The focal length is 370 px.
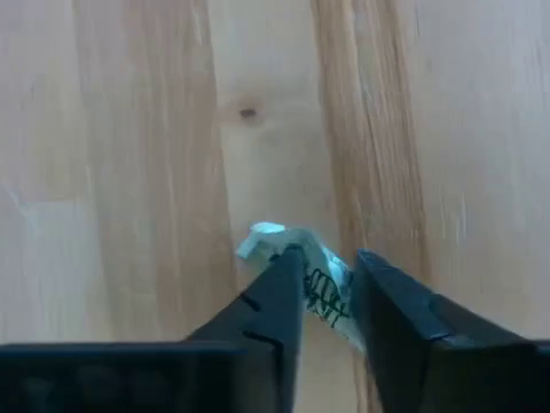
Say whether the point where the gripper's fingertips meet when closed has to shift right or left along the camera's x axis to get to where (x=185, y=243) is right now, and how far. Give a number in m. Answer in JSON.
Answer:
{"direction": "left", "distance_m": 0.046}

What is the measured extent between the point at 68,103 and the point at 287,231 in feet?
0.266

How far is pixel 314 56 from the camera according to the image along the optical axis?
0.360 feet

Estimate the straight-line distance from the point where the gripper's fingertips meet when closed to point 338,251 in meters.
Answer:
0.005

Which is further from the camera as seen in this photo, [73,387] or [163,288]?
[163,288]

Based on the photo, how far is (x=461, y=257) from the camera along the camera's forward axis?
0.105m

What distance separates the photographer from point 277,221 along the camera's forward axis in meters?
0.113

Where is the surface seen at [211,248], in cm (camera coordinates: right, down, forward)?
(-1.9, 1.3, 11.7)

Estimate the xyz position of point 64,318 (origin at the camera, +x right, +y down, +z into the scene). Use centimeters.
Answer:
(-6.8, 3.6, 12.5)

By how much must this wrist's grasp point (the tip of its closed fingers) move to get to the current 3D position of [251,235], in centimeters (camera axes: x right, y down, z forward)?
(-2.5, -0.9, 0.5)

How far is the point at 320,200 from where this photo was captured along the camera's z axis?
0.111 m

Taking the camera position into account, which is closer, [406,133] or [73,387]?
[73,387]

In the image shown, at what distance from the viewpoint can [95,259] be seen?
123 mm

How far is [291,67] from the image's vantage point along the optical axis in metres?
0.111

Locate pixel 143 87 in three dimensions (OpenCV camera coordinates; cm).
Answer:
(-4.1, -3.7, 11.9)

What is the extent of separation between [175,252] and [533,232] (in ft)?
0.348

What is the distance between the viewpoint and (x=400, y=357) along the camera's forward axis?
0.071m

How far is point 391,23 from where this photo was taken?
0.348 feet

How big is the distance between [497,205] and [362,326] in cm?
5.2

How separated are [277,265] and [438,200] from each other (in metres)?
0.051

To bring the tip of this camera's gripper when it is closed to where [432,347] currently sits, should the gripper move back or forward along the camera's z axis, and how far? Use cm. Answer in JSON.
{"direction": "back", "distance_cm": 5.0}

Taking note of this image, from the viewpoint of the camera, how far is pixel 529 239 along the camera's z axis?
101 mm

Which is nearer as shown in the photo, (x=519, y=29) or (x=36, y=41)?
(x=519, y=29)

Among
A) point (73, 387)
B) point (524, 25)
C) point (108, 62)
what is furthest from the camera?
point (108, 62)

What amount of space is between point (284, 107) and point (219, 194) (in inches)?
1.29

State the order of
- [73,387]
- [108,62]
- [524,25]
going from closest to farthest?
[73,387], [524,25], [108,62]
